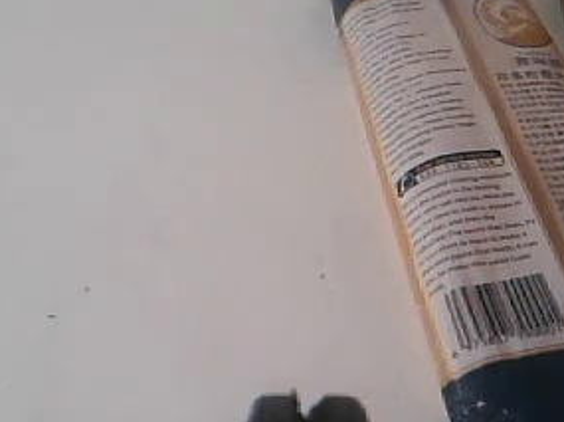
Looking through the camera, the packet at (535, 230) is about 30.8 centimeters away.
Of the two, the spot at (202, 92) and the spot at (357, 244), the one nearest the camera is the spot at (357, 244).
The real-world distance between the spot at (440, 22) and the packet at (535, 230) is approximately 12.0 centimeters.
Along the camera's viewing axis, the spot at (129, 373) is 30.3 centimeters out.
In terms of distance to the camera, between the spot at (440, 22) and the spot at (270, 18) the larger belongs to the spot at (270, 18).
From the lens, the spot at (274, 282) is about 33.2 centimeters away.
Between the spot at (274, 282) and the spot at (254, 111), the distance is 10.3 centimeters.
The spot at (254, 111) sits 41.0 centimeters from the camera.
